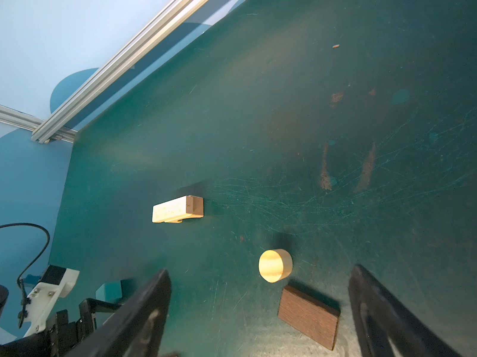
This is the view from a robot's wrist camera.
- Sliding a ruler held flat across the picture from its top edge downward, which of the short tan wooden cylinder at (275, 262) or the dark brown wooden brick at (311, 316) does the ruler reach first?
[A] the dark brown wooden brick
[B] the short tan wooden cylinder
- B
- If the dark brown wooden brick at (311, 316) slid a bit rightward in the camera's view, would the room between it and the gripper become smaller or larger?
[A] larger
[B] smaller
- A
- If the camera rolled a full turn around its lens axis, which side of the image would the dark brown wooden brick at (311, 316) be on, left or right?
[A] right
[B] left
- A
